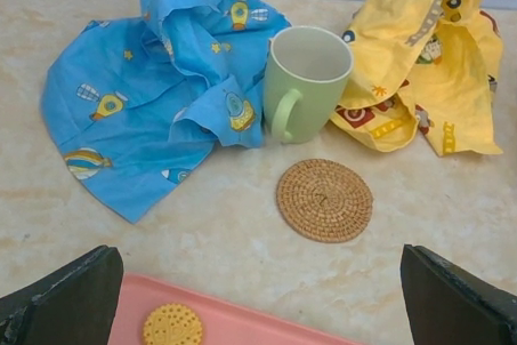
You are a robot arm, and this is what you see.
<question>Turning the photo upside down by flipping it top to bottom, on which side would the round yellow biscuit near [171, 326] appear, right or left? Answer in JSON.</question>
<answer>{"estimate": "left"}</answer>
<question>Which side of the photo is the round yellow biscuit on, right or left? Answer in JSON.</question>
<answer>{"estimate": "left"}</answer>
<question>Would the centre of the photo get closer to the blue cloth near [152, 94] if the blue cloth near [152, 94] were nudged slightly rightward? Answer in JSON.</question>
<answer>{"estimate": "yes"}</answer>
